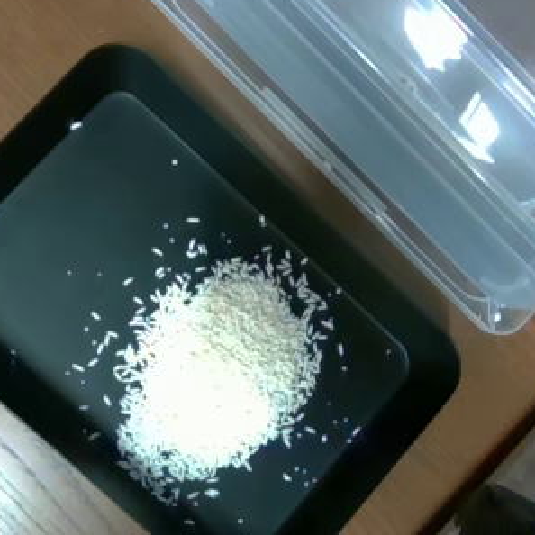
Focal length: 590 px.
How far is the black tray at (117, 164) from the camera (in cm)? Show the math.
True size ≈ 20.4 cm
Edges: (63, 452), (294, 195)
Size in pixels = √((294 − 63)² + (452 − 195)²) = 346 px
Distance = focal length × true size ÷ size in pixels = 590 × 20.4 ÷ 346 = 34.8 cm
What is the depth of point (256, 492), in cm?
34.8
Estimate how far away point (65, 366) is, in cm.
33.9
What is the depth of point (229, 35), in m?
0.356
